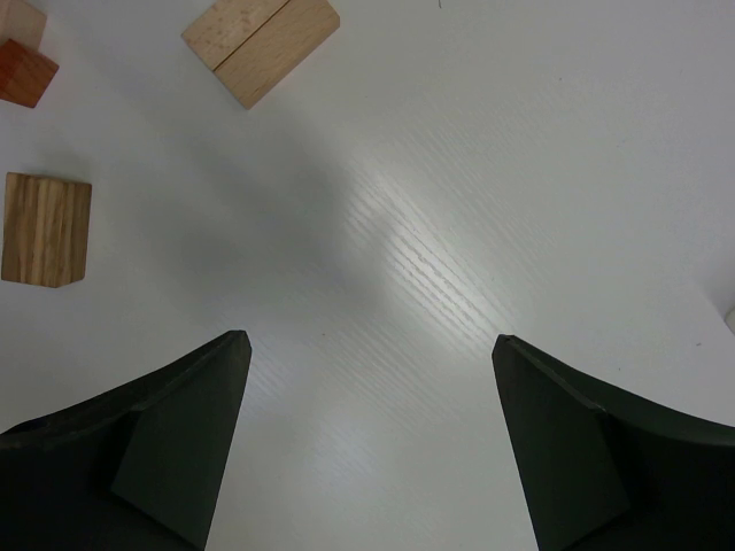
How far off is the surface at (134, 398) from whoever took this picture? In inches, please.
3.6
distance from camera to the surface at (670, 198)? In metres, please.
0.303
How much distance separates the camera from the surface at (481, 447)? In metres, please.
0.322
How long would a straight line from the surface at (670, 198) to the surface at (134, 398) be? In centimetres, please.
33.7
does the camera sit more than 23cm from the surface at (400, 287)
Yes.
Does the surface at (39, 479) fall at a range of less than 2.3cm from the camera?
No.
